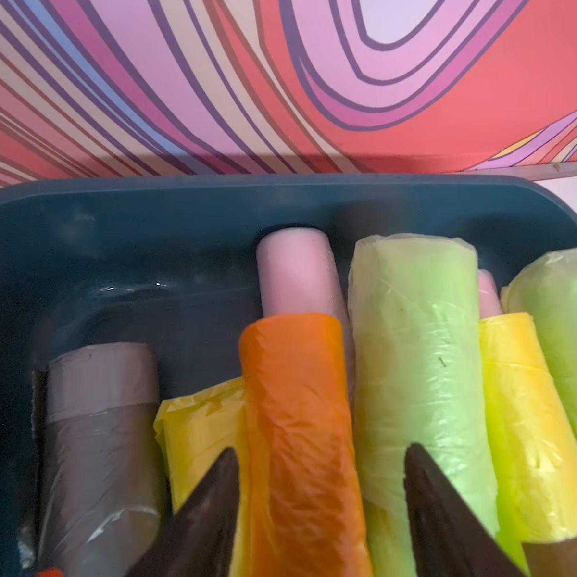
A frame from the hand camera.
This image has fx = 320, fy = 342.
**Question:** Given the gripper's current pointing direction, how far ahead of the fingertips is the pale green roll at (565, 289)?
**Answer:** 8cm more.

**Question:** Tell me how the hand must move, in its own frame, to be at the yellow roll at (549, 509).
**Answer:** Go 9cm right, 4cm down and 1cm forward.

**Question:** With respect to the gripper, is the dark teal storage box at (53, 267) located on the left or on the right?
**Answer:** Left, as far as I can tell.

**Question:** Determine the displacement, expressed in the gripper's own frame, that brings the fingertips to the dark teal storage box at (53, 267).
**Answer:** The gripper should go 13cm left, 2cm up and 9cm forward.

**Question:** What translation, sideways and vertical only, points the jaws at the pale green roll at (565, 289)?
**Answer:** Move 13cm right and 1cm up.

